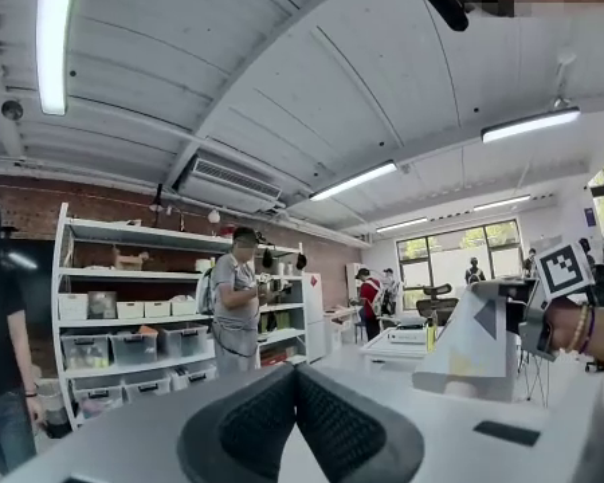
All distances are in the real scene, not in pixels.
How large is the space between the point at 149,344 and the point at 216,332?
0.767m

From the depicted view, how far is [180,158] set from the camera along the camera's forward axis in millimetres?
1971

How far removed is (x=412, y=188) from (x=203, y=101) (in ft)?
11.311

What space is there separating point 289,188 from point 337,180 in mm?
797

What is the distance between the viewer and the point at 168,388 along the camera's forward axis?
129.5cm

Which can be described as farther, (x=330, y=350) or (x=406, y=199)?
(x=406, y=199)

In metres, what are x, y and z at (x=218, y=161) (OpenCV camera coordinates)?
(-0.956, -0.947, 2.200)

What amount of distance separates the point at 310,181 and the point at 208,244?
5.858ft

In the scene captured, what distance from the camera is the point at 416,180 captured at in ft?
10.475

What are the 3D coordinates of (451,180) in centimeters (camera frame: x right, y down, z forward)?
(265.7, -114.8, 316.9)

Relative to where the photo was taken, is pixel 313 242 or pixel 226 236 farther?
pixel 313 242

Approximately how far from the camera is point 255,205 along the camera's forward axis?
304.7cm

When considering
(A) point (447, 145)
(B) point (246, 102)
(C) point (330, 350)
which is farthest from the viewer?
(C) point (330, 350)

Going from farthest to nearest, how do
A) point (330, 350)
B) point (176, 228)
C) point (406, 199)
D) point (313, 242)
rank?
point (313, 242) → point (406, 199) → point (330, 350) → point (176, 228)

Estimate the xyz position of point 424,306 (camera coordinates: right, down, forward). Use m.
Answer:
(1.457, 0.732, 2.114)

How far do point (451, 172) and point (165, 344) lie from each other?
4538 millimetres

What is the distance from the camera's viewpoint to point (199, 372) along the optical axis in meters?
1.551

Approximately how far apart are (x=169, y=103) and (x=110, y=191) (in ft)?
4.375

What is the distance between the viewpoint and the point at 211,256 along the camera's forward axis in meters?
2.674

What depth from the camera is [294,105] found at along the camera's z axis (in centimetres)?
175.4

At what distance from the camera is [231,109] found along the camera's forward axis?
5.557 ft

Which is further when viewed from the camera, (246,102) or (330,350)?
(330,350)

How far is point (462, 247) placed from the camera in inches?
184.73
